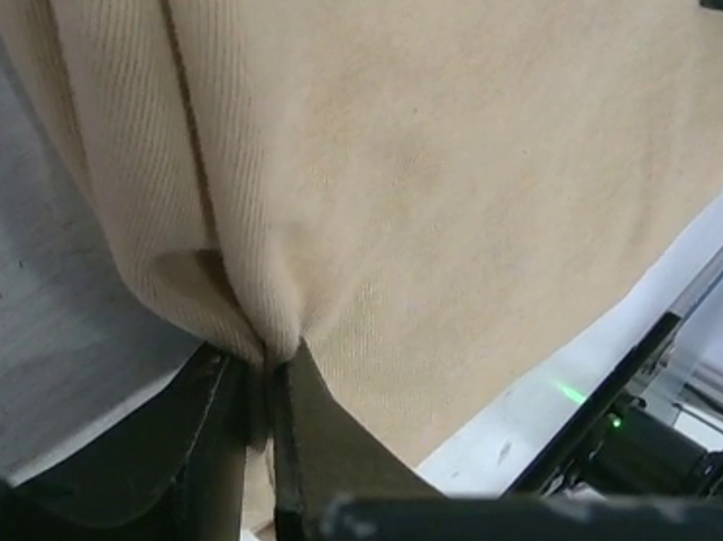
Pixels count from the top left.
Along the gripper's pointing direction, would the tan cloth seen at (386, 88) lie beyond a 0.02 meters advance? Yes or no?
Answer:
yes
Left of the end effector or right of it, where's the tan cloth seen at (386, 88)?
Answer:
right
